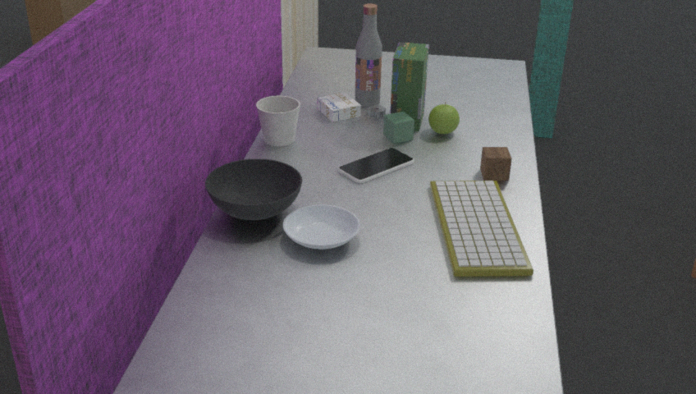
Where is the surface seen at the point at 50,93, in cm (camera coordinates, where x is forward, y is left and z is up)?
(100.4, 36.2, 12.5)

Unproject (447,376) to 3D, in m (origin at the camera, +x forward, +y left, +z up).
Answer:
(1.133, -0.137, -0.246)

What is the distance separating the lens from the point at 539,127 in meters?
3.364

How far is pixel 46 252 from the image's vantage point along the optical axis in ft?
3.374

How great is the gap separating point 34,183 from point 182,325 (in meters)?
0.338

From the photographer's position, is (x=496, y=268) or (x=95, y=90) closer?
(x=95, y=90)

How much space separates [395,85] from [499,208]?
416mm

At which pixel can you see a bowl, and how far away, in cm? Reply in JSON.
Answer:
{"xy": [254, 188], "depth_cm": 155.6}

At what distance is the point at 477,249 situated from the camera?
4.526 ft

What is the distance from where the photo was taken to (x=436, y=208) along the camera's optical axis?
151.5 cm

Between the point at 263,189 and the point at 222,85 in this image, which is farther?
the point at 222,85

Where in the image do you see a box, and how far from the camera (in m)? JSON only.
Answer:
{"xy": [338, 107], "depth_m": 1.848}

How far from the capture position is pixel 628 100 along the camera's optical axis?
3742 mm

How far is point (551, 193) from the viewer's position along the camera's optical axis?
9.796ft

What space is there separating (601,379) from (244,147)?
109.4cm

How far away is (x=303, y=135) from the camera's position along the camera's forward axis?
5.853ft

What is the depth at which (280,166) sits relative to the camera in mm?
1551

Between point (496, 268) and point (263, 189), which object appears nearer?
point (496, 268)

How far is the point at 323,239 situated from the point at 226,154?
0.493 metres
